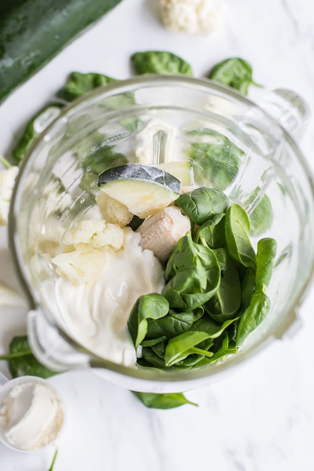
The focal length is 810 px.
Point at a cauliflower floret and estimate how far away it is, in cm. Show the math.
Position in the image: (94, 235)
Endpoints: (63, 234), (123, 235)
Apparent span = √((123 - 63)² + (235 - 234)²) = 60 px
True span ≈ 3.3 cm
Distance from the camera = focal length × true span / apparent span = 810 × 3.3 / 60 = 44.5 cm
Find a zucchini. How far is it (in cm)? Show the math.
Position in the image: (140, 188)
Endpoints: (98, 179), (179, 194)
Apparent span = √((179 - 98)² + (194 - 179)²) = 82 px
True span ≈ 4.5 cm
Distance from the camera = focal length × true span / apparent span = 810 × 4.5 / 82 = 44.5 cm
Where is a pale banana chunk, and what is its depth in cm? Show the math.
Position in the image: (163, 231)
Endpoints: (149, 248), (181, 212)
Apparent span = √((181 - 149)² + (248 - 212)²) = 48 px
True span ≈ 2.7 cm
Distance from the camera = focal length × true span / apparent span = 810 × 2.7 / 48 = 45.6 cm
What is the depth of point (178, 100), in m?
0.450
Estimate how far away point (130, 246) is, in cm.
45.5
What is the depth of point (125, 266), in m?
0.452
